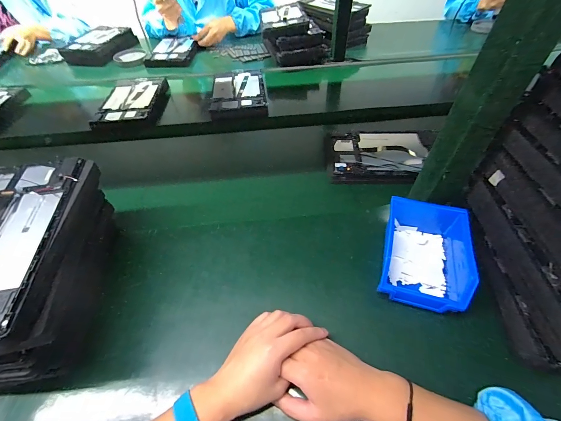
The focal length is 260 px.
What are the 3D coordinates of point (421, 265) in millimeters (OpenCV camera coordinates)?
(213, 84, 399)

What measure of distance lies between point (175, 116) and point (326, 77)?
670 mm

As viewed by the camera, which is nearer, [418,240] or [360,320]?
[360,320]

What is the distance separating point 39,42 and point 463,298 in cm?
180.0

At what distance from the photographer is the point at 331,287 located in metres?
0.39

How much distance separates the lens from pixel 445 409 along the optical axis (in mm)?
261

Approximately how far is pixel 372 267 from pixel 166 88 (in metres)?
0.82

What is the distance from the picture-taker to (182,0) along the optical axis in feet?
3.78

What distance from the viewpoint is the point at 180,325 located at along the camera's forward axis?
36.9 centimetres

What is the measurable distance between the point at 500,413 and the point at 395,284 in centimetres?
16.3

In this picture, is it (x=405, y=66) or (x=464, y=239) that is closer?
(x=464, y=239)

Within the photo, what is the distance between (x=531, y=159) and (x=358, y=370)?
0.32 meters

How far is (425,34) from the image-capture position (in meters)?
1.50

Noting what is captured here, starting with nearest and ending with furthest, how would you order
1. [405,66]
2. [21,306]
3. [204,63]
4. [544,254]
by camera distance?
1. [21,306]
2. [544,254]
3. [405,66]
4. [204,63]

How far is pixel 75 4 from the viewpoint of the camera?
130.6 cm

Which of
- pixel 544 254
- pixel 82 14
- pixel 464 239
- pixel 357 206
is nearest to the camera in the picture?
pixel 544 254

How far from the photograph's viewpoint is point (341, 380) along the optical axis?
278mm

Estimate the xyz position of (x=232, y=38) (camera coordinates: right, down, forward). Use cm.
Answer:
(-20.1, -72.3, 111.1)

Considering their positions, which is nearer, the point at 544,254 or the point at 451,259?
the point at 544,254

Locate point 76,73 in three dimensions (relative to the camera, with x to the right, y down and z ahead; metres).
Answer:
(-0.796, -0.535, 1.028)

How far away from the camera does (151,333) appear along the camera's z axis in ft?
1.19

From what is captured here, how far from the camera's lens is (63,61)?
3.369 ft

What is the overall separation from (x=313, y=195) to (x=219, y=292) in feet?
0.86
